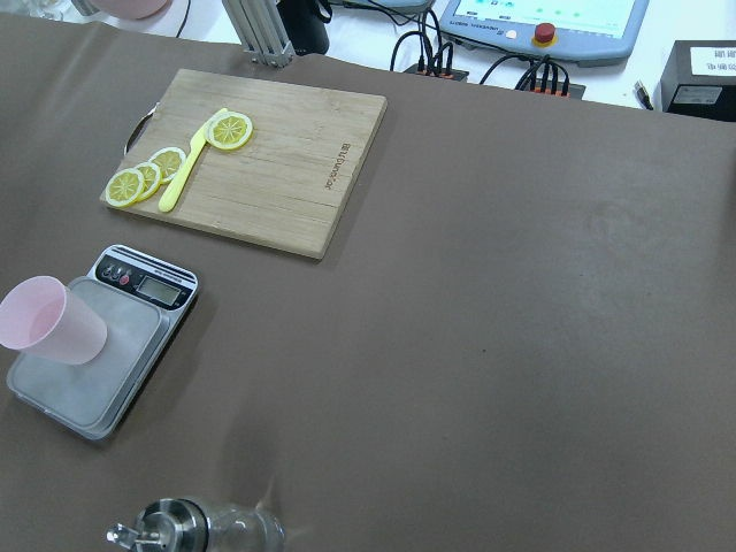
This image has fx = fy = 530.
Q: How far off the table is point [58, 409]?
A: Its height is 3.7 centimetres.
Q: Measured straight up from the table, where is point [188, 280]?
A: It's 2.1 centimetres up.
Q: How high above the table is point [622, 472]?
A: It's 0.0 centimetres up.
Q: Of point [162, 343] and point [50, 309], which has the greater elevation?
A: It's point [50, 309].
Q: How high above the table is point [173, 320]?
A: Its height is 2.1 centimetres.
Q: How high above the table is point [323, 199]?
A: Its height is 1.6 centimetres.
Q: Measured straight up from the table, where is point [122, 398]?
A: It's 2.8 centimetres up.
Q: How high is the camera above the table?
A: It's 52.6 centimetres up.
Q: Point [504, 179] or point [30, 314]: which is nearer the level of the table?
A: It's point [504, 179].
